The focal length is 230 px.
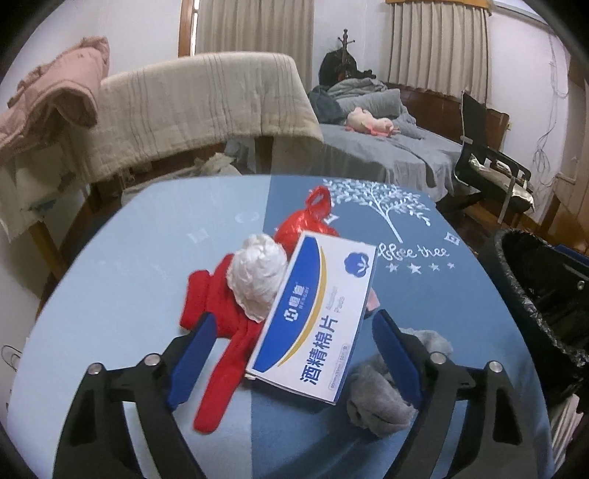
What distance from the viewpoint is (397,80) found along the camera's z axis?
6.862ft

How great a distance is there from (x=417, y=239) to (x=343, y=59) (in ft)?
10.132

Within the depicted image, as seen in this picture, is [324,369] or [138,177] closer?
[324,369]

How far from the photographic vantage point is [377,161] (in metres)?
0.760

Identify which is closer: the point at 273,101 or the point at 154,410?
the point at 154,410

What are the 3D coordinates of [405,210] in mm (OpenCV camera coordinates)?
(181, -66, 331)

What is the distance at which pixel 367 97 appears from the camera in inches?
51.75

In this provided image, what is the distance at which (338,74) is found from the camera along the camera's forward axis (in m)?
2.205

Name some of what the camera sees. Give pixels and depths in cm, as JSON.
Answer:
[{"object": "red sock", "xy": [226, 315], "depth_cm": 15.8}, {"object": "grey sock", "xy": [379, 398], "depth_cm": 8.9}, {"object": "crumpled white tissue", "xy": [258, 280], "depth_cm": 14.2}, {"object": "knotted red plastic bag", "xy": [309, 221], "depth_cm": 20.3}, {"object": "blue worktop", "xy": [110, 295], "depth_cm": 17.4}]

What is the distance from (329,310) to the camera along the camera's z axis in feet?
0.418

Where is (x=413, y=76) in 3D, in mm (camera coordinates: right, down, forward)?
(1483, -2173, 1865)

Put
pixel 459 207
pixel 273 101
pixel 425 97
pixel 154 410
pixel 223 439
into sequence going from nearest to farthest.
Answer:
pixel 154 410
pixel 223 439
pixel 273 101
pixel 459 207
pixel 425 97

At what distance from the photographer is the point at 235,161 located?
1.964 m

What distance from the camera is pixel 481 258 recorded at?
0.877 ft

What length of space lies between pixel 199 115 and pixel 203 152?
1.784 metres

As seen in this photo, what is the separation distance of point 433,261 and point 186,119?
61.3cm

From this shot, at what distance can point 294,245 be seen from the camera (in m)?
0.188

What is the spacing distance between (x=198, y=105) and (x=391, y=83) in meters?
2.974
